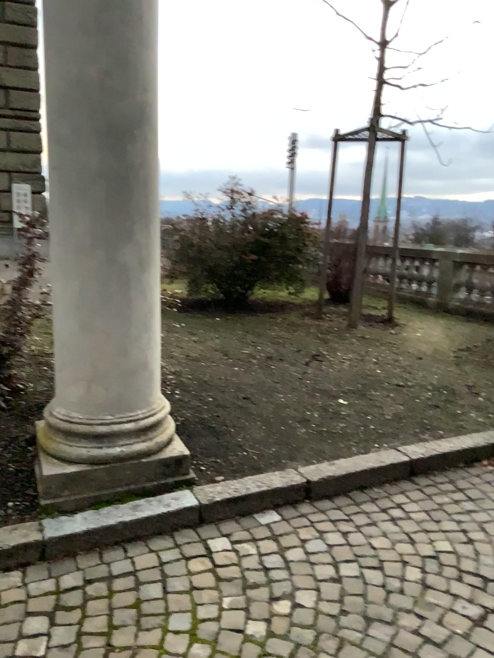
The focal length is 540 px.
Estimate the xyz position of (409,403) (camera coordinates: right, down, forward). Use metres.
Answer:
(1.20, 0.60, 3.99)

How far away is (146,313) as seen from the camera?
2738 mm

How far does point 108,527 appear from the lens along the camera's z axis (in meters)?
2.46

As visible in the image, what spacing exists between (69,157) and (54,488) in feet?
4.99

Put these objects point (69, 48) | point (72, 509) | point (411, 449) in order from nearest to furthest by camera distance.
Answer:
point (69, 48) < point (72, 509) < point (411, 449)

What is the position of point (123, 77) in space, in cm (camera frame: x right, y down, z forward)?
(-54, -108, 241)

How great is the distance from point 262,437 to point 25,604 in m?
1.64

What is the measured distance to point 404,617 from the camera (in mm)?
2043

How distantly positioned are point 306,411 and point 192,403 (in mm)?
783

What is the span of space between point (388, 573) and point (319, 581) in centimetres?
30

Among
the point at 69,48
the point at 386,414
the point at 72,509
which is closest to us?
the point at 69,48

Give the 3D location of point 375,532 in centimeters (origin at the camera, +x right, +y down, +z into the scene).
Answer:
(61, 100, 258)

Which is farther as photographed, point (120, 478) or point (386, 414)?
point (386, 414)

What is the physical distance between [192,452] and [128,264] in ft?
3.84

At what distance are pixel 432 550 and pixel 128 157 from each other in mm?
2252

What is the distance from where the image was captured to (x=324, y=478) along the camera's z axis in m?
2.92

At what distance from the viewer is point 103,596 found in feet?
6.92

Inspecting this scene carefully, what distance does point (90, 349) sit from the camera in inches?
102

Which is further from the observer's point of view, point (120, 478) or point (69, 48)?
point (120, 478)

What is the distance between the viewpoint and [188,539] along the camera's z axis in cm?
247

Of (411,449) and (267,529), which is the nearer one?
(267,529)

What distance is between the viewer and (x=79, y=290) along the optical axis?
2.53 metres

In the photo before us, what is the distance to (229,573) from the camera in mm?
2256
